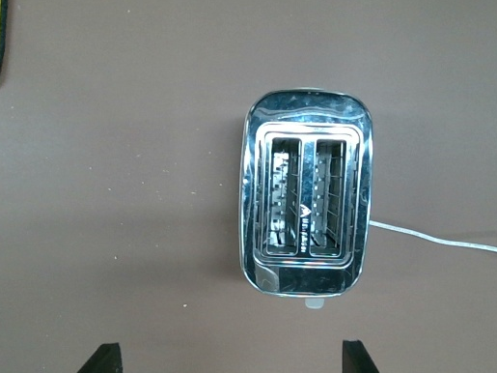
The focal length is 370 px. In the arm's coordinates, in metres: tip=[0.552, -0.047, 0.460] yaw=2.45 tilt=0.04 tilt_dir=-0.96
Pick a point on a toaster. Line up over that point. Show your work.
Toaster: pixel (306, 205)
Spot straight below the gripper: (255, 237)
Error right in the picture ≈ 0.061 m
Error up in the picture ≈ 0.038 m
Picture right, in the arm's axes = (cos(yaw), sin(yaw)) = (cos(2.45), sin(2.45)) = (-0.770, 0.638)
Picture up, in the arm's axes = (-sin(yaw), cos(yaw)) = (-0.638, -0.770)
Move = error right * picture right + error up * picture up = 0.061 * (-0.770, 0.638) + 0.038 * (-0.638, -0.770) = (-0.071, 0.010) m
Target = tip + move = (0.552, -0.047) + (-0.071, 0.010) = (0.481, -0.037) m
Distance to move = sqrt((-0.071)^2 + 0.010^2) = 0.072 m
Lined up already (within 0.02 m)? 0.072 >= 0.02, so no
